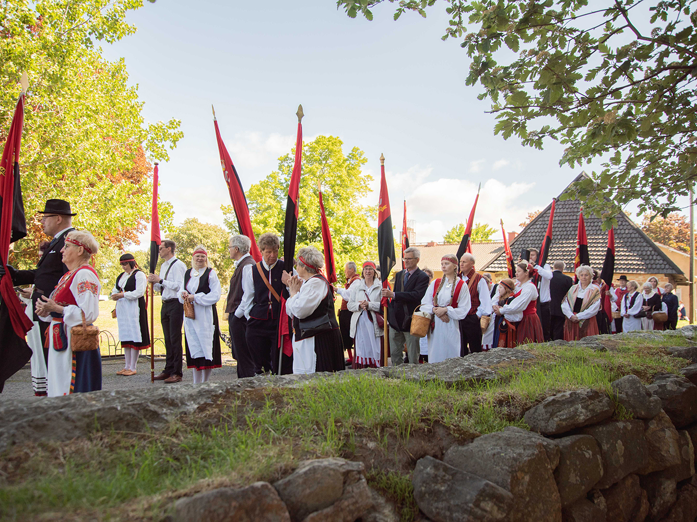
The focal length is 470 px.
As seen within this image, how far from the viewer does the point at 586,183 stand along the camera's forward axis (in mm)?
5598

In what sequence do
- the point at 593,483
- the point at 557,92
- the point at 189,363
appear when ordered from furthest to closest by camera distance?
1. the point at 189,363
2. the point at 557,92
3. the point at 593,483

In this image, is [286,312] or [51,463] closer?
[51,463]

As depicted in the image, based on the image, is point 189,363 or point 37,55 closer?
point 189,363

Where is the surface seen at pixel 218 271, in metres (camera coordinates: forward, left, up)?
(42.15, 11.57, -0.98)

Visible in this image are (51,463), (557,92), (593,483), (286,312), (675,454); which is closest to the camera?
(51,463)

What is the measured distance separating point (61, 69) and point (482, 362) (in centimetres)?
1125

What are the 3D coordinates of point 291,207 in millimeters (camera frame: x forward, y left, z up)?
(5369, 646, 603)

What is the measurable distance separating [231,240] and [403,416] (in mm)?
4271

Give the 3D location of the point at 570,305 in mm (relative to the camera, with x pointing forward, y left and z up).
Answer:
(8880, -4156, -840)

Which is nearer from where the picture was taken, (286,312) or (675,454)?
(675,454)

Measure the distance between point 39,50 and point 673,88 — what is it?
38.6ft

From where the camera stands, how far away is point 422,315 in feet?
20.6

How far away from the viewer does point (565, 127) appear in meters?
4.86

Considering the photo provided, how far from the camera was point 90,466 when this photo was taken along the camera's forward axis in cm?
180

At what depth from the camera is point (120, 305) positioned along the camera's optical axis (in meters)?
7.73

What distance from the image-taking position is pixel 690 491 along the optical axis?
3674mm

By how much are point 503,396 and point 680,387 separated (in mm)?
1858

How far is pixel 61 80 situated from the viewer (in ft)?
34.9

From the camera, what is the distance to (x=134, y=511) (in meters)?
1.57

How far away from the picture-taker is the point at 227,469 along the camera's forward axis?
1.88m

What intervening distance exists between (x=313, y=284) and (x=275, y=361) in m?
1.46

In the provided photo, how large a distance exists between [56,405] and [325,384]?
4.75ft
